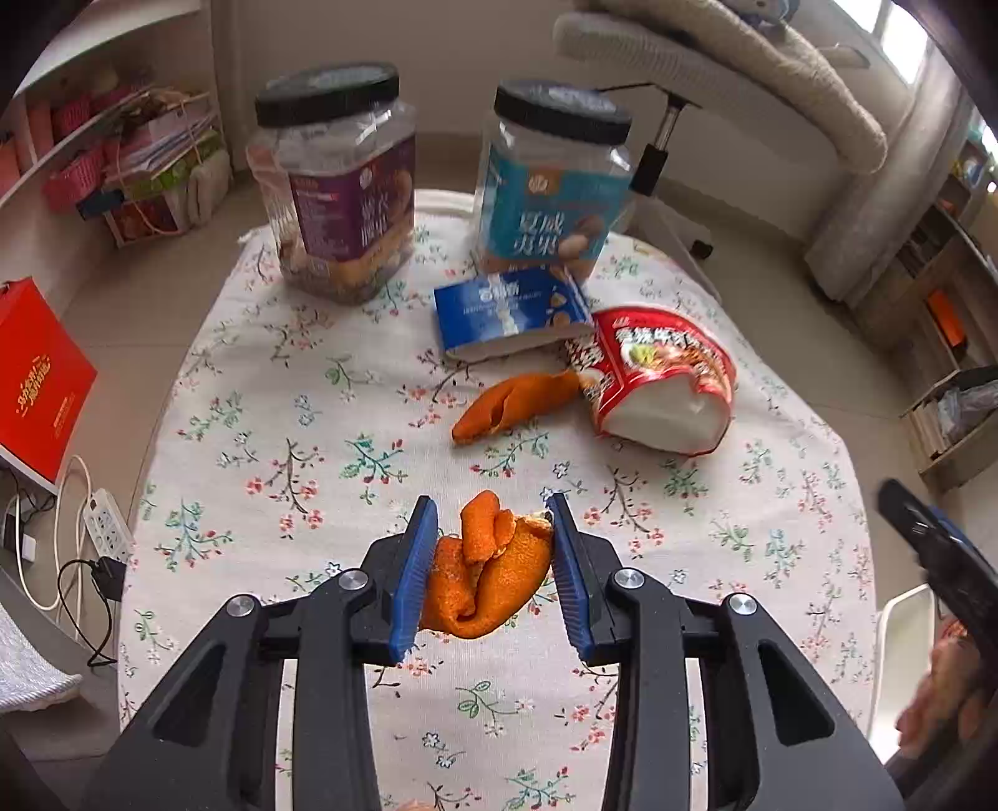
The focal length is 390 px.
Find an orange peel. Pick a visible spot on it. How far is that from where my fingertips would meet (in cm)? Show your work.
Where the fingertips would meet: at (490, 513), depth ≈ 13.1 cm
Orange peel: at (521, 398), depth ≈ 22.7 cm
Ahead = object depth − fingertip depth = 22.7 − 13.1 = 9.6 cm
Right of the fingertips ≈ 1.8 cm
Down from the fingertips ≈ -4.4 cm
Straight-line distance = √(ahead² + right² + down²) = √(9.6² + 1.8² + (-4.4)²) = 10.7 cm
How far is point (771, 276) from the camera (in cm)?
95.5
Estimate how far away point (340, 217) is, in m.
0.201
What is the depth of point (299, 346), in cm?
24.3
